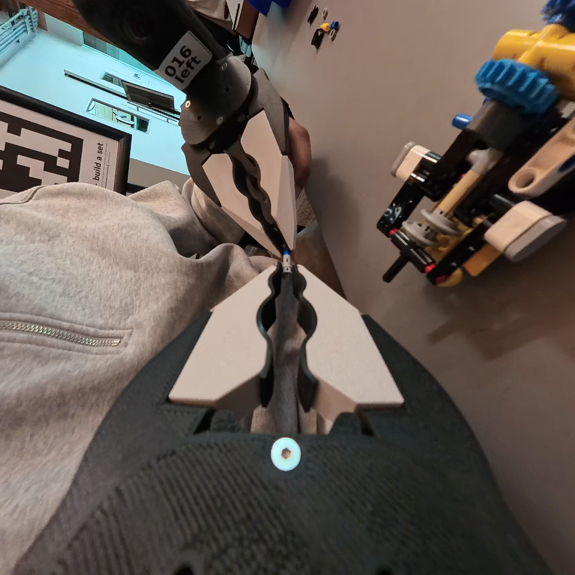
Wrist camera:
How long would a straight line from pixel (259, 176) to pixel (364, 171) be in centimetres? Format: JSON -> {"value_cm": 8.5}
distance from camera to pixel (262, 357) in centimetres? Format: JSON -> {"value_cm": 7.6}
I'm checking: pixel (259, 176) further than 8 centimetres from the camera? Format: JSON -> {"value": true}
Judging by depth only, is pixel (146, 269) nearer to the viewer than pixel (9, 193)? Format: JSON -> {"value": true}
